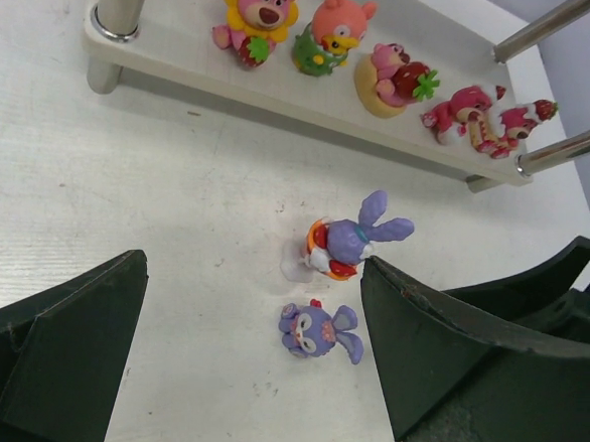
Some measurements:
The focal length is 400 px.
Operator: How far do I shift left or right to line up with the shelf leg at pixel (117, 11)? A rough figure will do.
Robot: left 3 inches
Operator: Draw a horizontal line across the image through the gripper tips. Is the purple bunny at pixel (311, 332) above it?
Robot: no
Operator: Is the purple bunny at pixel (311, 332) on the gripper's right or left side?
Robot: right
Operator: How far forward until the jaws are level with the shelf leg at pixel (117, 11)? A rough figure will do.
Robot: 6 inches
